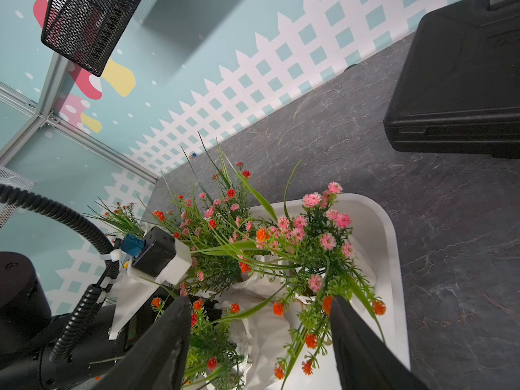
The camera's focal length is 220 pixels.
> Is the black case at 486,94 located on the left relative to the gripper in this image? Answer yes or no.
no
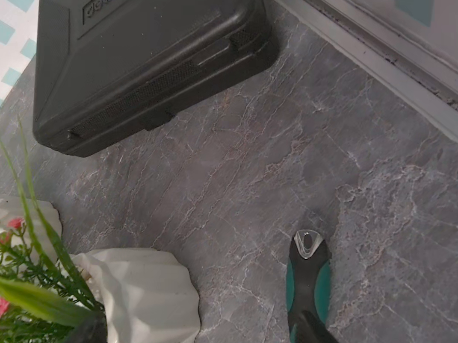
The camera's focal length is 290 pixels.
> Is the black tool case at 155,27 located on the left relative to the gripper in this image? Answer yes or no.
yes
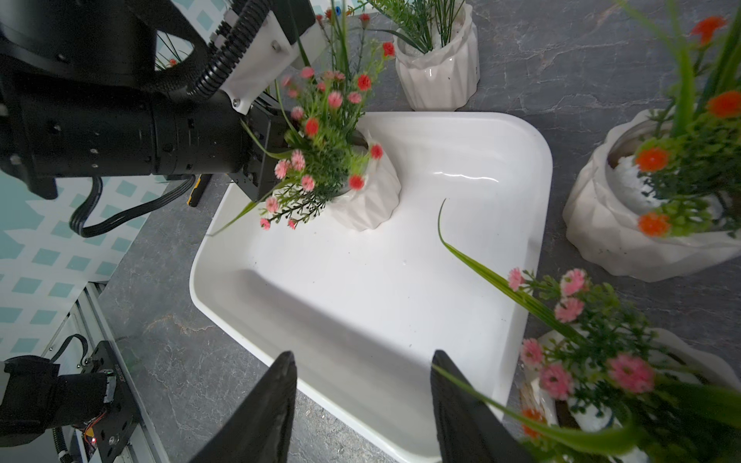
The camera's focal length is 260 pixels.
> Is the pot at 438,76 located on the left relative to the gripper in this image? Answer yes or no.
no
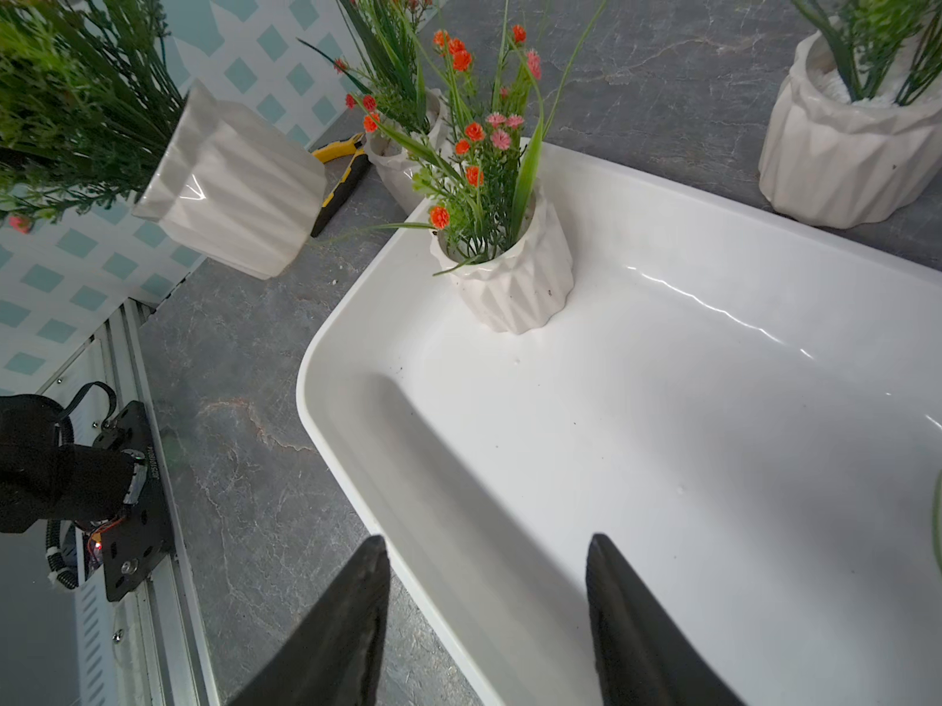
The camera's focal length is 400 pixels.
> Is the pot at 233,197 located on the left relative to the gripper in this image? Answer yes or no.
yes
